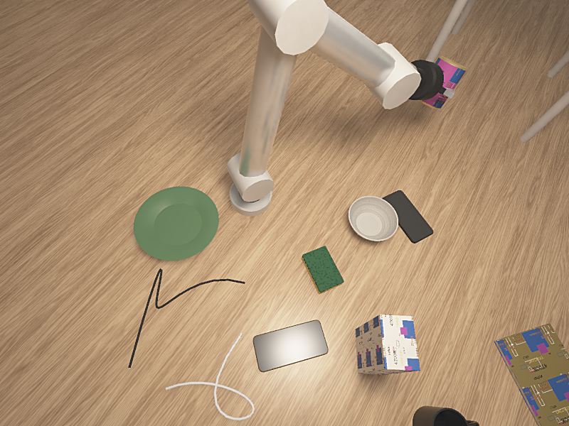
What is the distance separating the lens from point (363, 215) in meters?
0.89

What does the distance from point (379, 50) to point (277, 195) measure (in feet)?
1.45

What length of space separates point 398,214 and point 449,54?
75.6 cm

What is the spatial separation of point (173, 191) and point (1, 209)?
41.6 centimetres

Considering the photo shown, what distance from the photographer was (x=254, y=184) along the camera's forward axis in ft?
2.46

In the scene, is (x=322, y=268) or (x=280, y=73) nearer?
(x=280, y=73)

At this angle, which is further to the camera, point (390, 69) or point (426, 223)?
point (426, 223)

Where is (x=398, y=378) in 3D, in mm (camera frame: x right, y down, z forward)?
(244, 354, 716)

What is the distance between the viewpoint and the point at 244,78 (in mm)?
1104

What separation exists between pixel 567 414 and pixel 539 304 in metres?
0.23

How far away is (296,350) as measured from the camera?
0.72 meters

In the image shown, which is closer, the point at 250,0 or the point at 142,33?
the point at 250,0

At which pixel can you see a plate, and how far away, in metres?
(176,223), 0.840 metres

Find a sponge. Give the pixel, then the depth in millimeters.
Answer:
(322,270), 790 millimeters

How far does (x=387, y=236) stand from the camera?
83.2 centimetres

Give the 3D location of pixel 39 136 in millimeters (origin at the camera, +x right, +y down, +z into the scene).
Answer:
(-685, -214, 936)

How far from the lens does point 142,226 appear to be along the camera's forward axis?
820mm

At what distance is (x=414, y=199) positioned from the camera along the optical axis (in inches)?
36.67

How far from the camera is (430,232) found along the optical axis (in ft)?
2.88

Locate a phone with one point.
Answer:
(289,345)
